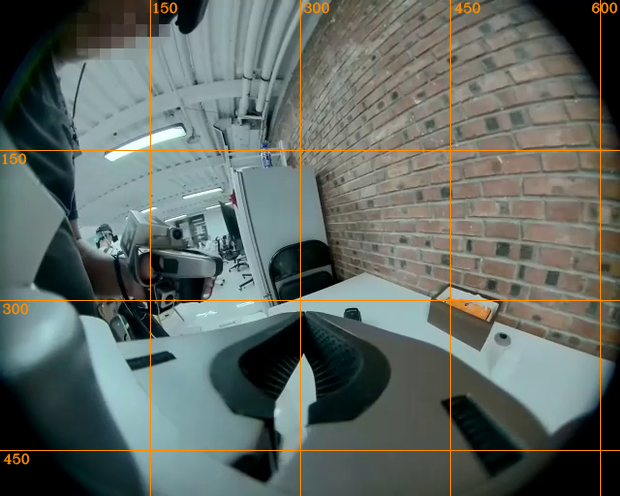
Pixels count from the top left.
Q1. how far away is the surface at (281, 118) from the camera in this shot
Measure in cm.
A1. roughly 146.7 centimeters

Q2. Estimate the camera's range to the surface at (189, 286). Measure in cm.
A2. roughly 18.9 centimeters

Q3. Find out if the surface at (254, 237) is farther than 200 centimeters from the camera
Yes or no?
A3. no

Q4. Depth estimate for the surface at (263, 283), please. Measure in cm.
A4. roughly 93.2 centimeters

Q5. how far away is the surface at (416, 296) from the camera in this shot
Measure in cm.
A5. roughly 51.6 centimeters

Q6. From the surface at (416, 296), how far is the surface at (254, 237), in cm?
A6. roughly 91.9 centimeters

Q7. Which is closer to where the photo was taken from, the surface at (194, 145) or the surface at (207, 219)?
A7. the surface at (194, 145)

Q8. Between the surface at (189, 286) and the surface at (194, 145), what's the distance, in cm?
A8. roughly 337.5 centimeters

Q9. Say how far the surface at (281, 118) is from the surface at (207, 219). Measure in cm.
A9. roughly 331.0 centimeters

